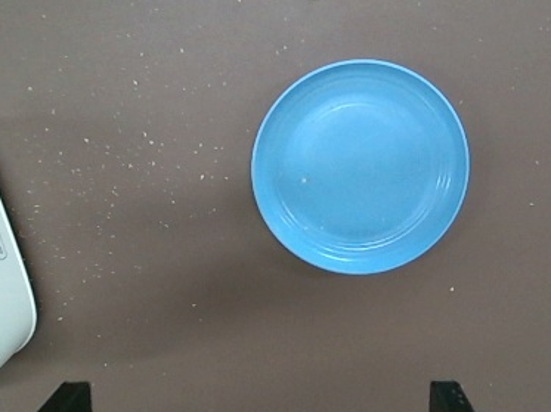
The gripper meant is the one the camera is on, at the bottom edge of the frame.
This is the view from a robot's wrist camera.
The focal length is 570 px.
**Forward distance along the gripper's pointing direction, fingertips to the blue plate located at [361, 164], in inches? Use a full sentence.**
The forward distance from the fingertips along the gripper's pointing direction to the blue plate located at [361, 164] is 15 inches.

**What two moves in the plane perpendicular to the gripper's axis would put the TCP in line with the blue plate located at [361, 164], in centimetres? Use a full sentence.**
The alignment correction needed for the blue plate located at [361, 164] in the gripper frame is 7 centimetres right and 4 centimetres up.

